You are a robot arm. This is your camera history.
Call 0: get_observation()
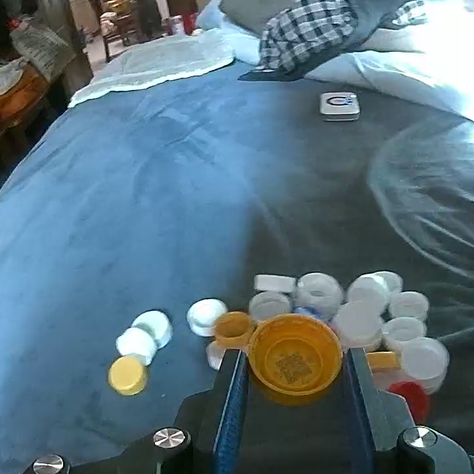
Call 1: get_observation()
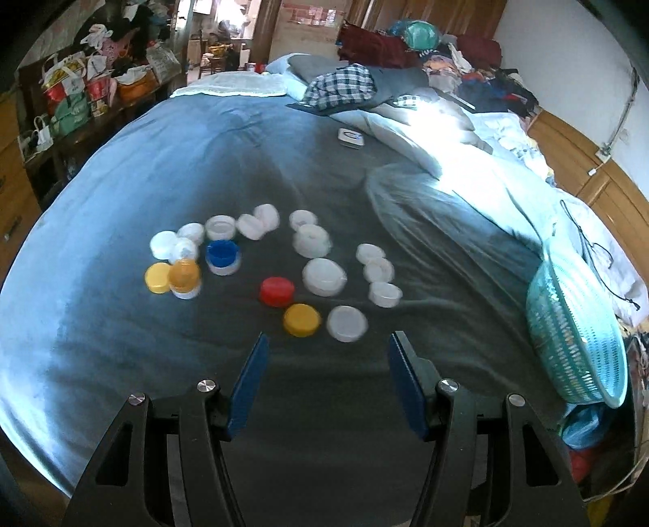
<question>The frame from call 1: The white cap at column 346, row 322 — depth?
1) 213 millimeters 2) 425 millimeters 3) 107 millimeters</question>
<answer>1)</answer>
